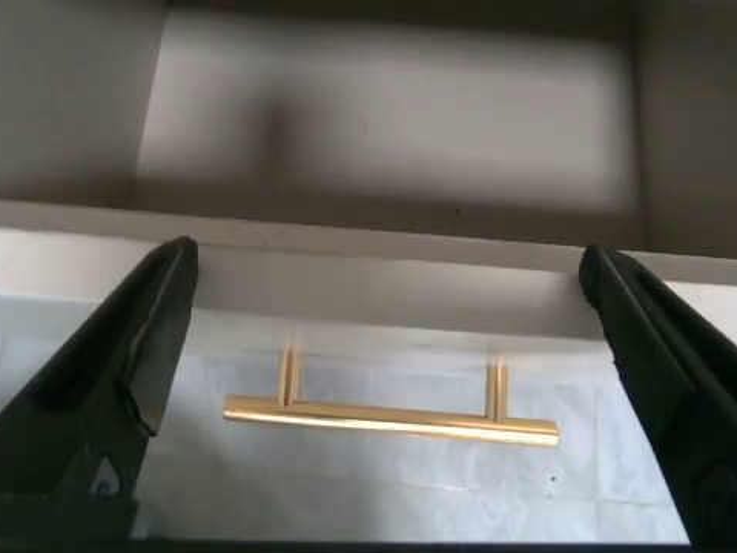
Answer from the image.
(1) Give me the range from the camera to pixel (x=214, y=57). Report lengths in cm. Return JSON.
Solution: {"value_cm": 35.3}
(2) delta depth pixel (x=249, y=450) vs pixel (x=473, y=65), in cm? Return JSON.
Solution: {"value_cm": 23.2}
(3) What distance is pixel (x=234, y=260) from the camera at, in cm? Return JSON.
Solution: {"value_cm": 15.4}
(4) Pixel (x=716, y=286) or pixel (x=301, y=99), which one's closer? Return JSON.
Solution: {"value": "pixel (x=716, y=286)"}
